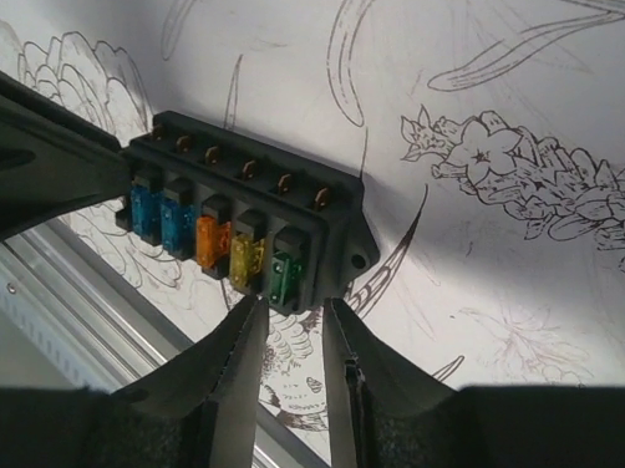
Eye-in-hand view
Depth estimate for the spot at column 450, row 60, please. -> Roughly 13.4 cm
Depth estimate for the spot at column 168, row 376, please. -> Roughly 8.3 cm
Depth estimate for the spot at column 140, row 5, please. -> Roughly 18.8 cm
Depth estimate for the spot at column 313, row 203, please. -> Roughly 15.7 cm
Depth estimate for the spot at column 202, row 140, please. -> Roughly 18.4 cm
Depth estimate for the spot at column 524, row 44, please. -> Roughly 12.3 cm
